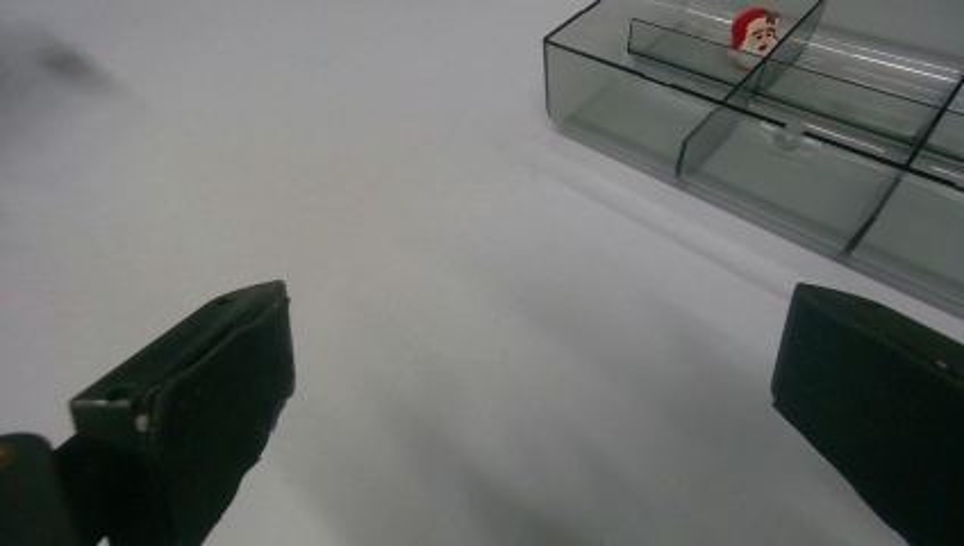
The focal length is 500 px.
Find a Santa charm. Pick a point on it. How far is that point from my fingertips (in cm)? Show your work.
Where the fingertips would meet: pixel (520, 301), depth ≈ 11.2 cm
Santa charm: pixel (758, 23), depth ≈ 21.0 cm
Forward = object depth − fingertip depth = 21.0 − 11.2 = 9.8 cm
Right of the fingertips ≈ 11.0 cm
Down from the fingertips ≈ -11.3 cm
Straight-line distance = √(forward² + right² + down²) = √(9.8² + 11.0² + (-11.3)²) = 18.6 cm
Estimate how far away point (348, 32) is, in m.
0.29
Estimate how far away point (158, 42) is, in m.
0.32
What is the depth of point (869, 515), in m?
0.12
